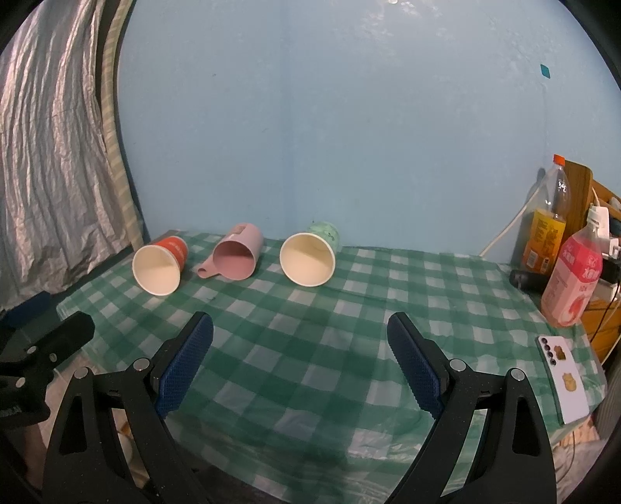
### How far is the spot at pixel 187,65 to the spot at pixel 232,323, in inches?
22.7 in

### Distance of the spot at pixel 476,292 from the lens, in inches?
13.0 in

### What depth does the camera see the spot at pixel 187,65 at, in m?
0.392 m

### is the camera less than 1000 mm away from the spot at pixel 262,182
Yes

